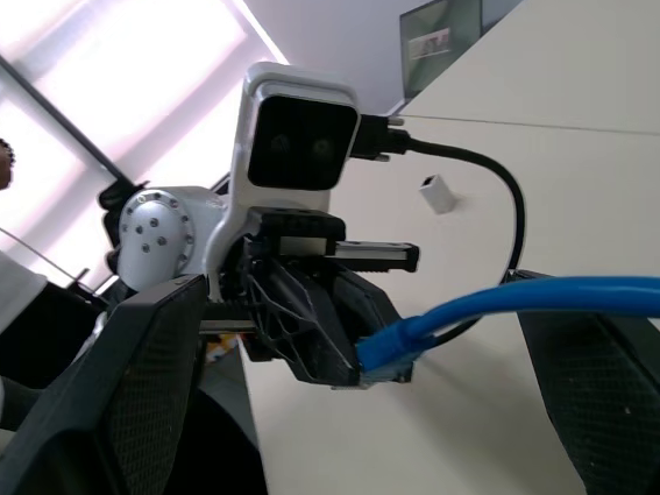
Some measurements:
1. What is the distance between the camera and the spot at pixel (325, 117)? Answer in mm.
178 millimetres
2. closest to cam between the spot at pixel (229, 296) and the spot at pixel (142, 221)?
the spot at pixel (229, 296)
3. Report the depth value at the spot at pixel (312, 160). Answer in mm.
188 millimetres
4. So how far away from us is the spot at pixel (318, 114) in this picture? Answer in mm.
177 millimetres
